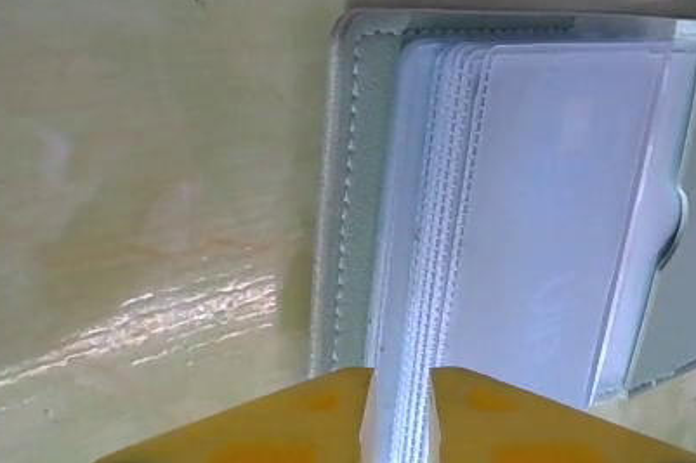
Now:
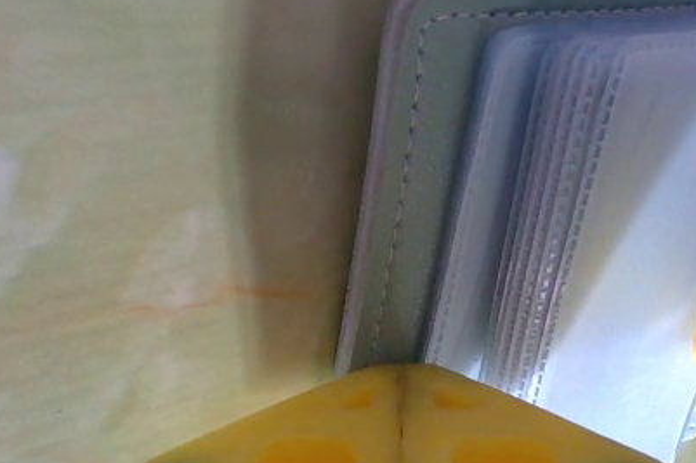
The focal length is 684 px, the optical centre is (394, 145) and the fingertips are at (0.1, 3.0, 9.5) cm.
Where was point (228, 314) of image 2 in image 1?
[213, 260]
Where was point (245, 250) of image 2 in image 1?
[225, 212]
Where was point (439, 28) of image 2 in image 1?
[368, 41]
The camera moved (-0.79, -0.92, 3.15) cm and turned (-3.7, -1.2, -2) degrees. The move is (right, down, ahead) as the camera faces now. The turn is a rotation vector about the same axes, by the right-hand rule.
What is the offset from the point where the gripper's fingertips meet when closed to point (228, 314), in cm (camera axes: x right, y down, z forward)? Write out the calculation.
In image 1: (213, 260)
Lens distortion: small
With the camera's turn undone = (213, 260) rotated by (3.7, 1.2, 2) degrees = (227, 208)
Shift in y = 208 - 314 = -106 px
Pixels from centre = 208 - 145 = 63 px
Depth = (focal length * move down - pixels from centre * move ahead) / shift = (684 * (-0.92) - 63 * 3.15) / (-106) = (-629.28 - 198.45) / (-106) = -827.73 / (-106) = 7.8 cm
Right of the camera = (x - centre x) * depth / focal length = (228 - 394) * 7.8 / 684 = -1.9 cm
Down from the camera = (y - centre y) * depth / focal length = (314 - 145) * 7.8 / 684 = 1.9 cm
From the fingertips = (right, down, depth) - fingertips = (-1.9, 1.9, 7.8) - (0.1, 3.0, 9.5) = (-2.0, -1.1, -1.7) cm
If I closed now, would that point be between the fingertips? maybe
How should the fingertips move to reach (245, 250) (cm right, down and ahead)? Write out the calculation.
In image 1: (225, 212)
Lens distortion: small
With the camera's turn undone = (225, 212) rotated by (3.7, 1.2, 2) degrees = (239, 162)
Shift in y = 162 - 250 = -88 px
Pixels from centre = 162 - 145 = 17 px
Depth = (focal length * move down - pixels from centre * move ahead) / shift = (684 * (-0.92) - 17 * 3.15) / (-88) = (-629.28 - 53.55) / (-88) = -682.83 / (-88) = 7.8 cm
Right of the camera = (x - centre x) * depth / focal length = (245 - 394) * 7.8 / 684 = -1.7 cm
Down from the camera = (y - centre y) * depth / focal length = (250 - 145) * 7.8 / 684 = 1.2 cm
From the fingertips = (right, down, depth) - fingertips = (-1.7, 1.2, 7.8) - (0.1, 3.0, 9.5) = (-1.8, -1.8, -1.7) cm
If I closed now, would that point be between the fingertips? no
